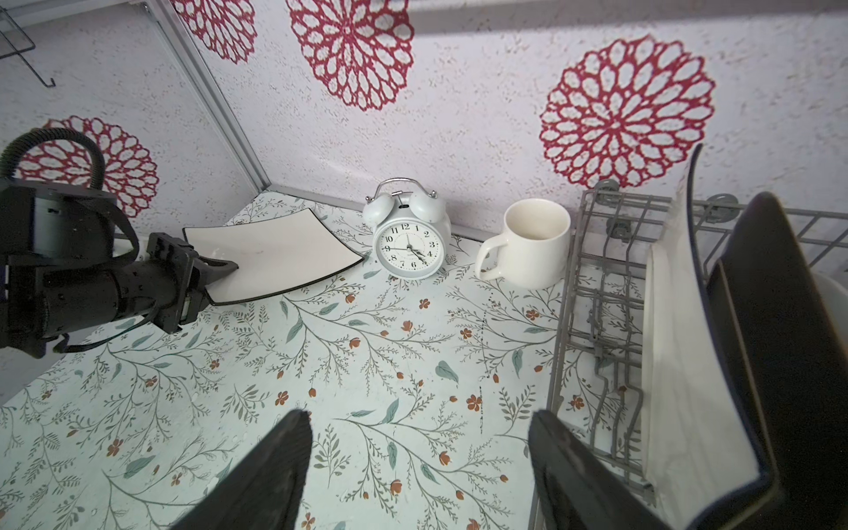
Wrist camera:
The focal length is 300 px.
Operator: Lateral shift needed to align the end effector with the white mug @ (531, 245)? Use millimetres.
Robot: Just about 131 mm right.
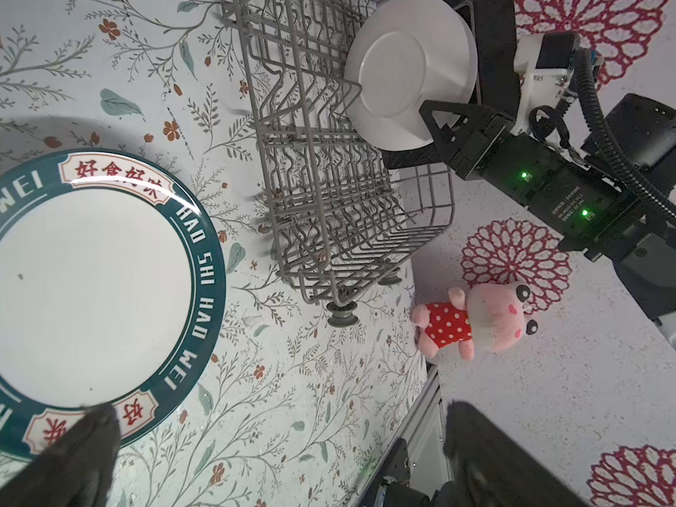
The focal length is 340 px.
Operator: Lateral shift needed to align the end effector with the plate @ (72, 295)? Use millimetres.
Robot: Just about 141 mm left.
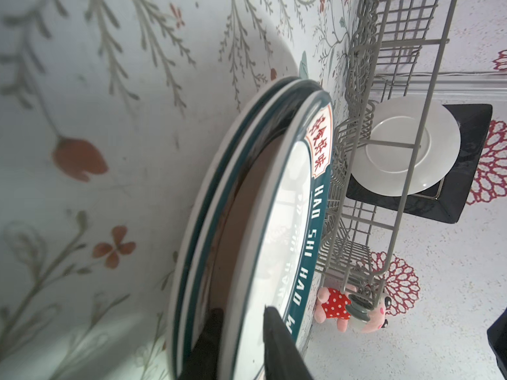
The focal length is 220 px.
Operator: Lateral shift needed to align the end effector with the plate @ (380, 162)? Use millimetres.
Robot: Just about 248 mm right.
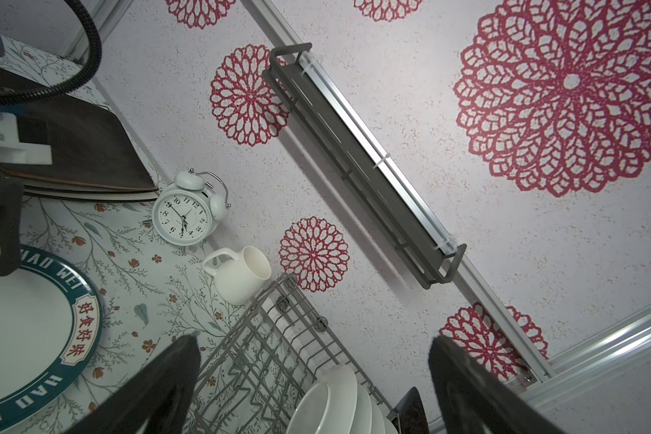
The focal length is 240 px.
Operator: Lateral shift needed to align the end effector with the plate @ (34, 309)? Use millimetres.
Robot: Just about 308 mm left.
